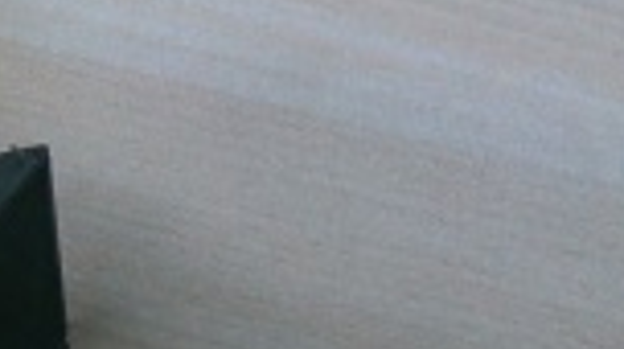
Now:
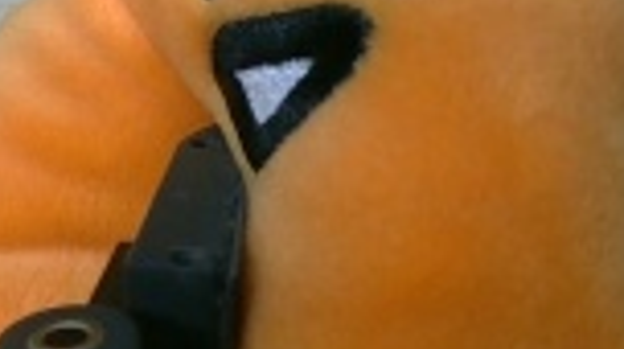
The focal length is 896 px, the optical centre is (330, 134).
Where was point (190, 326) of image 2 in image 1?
on the gripper
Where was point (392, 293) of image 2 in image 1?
out of view
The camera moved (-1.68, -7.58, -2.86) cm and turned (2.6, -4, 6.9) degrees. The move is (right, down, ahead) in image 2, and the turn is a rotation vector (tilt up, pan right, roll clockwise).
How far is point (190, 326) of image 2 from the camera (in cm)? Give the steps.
Same point in image 1: it moves with the camera, so can't triangulate
Estimated depth ~ 7.5 cm
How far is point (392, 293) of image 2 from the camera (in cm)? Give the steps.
Same point in image 1: out of view, so can't triangulate
Estimated depth ~ 7.2 cm
